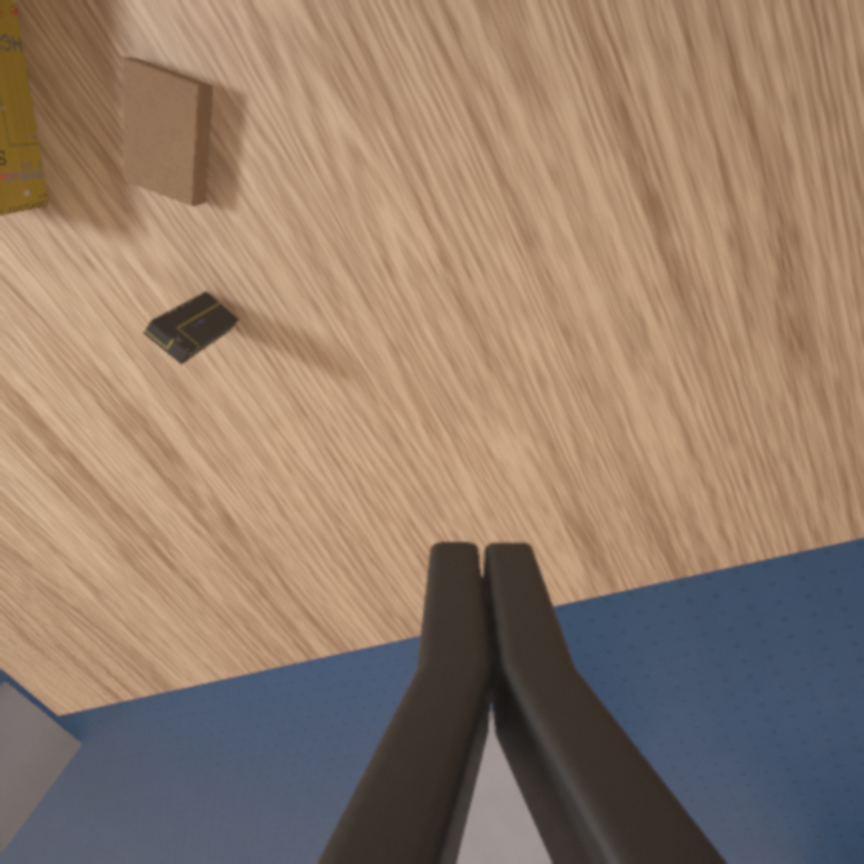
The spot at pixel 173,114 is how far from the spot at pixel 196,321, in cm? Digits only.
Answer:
10
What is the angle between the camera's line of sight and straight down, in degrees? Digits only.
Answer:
33
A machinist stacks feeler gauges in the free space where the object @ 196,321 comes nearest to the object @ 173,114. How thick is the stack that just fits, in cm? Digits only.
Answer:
5
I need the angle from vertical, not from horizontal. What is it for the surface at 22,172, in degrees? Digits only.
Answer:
0
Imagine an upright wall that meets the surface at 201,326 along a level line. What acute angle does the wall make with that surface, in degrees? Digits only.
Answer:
0
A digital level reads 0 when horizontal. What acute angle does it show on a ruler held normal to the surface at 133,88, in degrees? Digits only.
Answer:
90
